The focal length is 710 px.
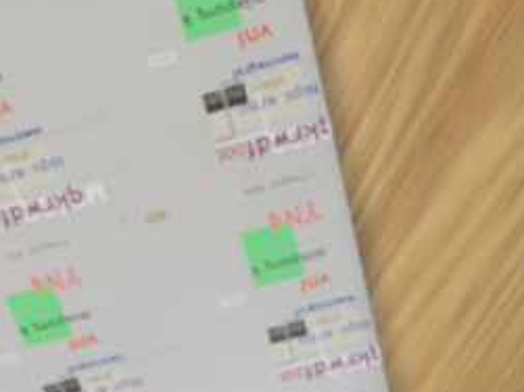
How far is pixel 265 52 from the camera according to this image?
0.216 m

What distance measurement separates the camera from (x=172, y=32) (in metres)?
0.212

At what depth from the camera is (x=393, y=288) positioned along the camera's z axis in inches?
9.88

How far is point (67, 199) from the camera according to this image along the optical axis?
222 millimetres

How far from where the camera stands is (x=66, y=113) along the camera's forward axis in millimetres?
215

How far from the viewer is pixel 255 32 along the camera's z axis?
0.214 meters

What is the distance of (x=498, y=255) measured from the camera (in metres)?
0.251

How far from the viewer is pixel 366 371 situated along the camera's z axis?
0.811ft
